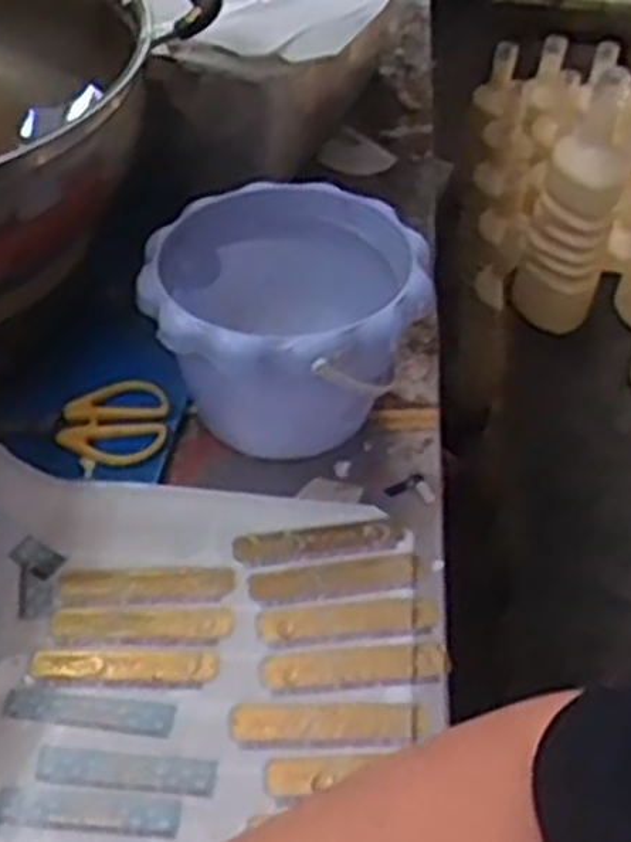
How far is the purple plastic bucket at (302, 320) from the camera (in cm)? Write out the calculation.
Endpoints: (136, 300), (433, 300)
Actual span ≈ 17.3 cm
Span in the image = 433 - 136 = 297 px
Focal length ≈ 1110 px
Distance from the camera = focal length × actual span / span in the image = 1110 × 17.3 / 297 = 64.7 cm
